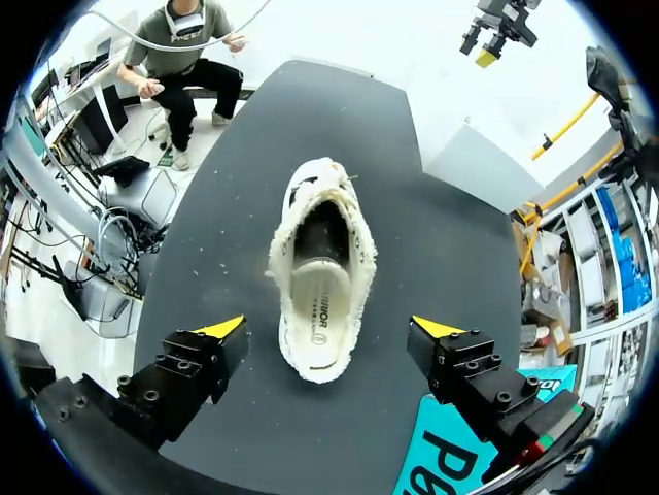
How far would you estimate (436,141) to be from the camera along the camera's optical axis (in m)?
0.348

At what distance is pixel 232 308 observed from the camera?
22.6 centimetres

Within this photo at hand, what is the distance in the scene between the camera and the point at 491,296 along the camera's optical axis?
322 millimetres

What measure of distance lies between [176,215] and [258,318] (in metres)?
0.183

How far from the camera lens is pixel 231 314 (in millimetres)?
224

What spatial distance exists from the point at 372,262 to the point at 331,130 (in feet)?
0.981

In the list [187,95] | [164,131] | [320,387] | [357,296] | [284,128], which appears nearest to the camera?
[357,296]

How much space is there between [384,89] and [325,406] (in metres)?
0.724

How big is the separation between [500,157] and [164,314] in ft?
1.910

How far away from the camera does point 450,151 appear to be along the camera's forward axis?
0.320 m

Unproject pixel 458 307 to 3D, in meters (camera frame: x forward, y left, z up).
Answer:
(0.296, -0.206, -0.100)

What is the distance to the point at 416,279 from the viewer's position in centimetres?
29.6

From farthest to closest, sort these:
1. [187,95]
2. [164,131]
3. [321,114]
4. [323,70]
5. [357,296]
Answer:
[164,131], [187,95], [323,70], [321,114], [357,296]

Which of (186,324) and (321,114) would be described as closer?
(186,324)

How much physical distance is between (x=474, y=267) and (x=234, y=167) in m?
0.439

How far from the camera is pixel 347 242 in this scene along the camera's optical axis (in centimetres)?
21.1

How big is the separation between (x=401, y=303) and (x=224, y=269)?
0.231m

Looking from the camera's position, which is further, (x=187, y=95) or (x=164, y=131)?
(x=164, y=131)

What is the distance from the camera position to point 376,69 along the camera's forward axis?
34.25 inches

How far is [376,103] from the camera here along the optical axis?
0.449 meters

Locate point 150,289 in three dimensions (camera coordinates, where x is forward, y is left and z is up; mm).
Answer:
(205, 230, -56)

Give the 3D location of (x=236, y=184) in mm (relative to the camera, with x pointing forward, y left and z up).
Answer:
(285, 135, 88)

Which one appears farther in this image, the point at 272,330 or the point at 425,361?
the point at 272,330
